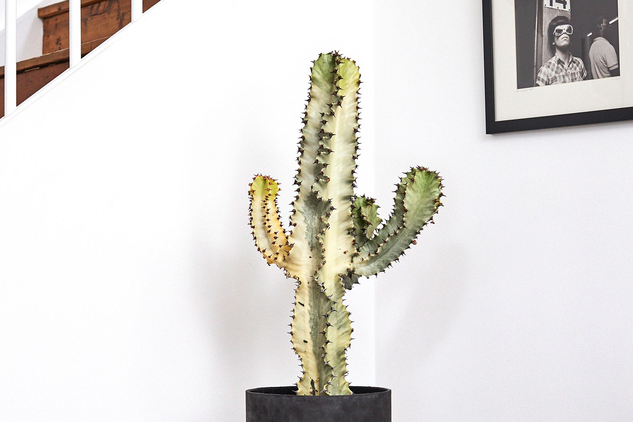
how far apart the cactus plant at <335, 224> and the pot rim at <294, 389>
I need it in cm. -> approximately 32 cm
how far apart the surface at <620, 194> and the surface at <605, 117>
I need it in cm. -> approximately 16 cm
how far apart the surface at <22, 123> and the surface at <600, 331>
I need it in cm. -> approximately 121 cm
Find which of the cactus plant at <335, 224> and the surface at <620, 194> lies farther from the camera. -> the surface at <620, 194>
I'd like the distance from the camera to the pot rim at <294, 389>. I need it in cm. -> approximately 176 cm
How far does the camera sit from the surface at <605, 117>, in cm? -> approximately 198 cm
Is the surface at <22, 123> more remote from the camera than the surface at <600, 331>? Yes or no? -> no
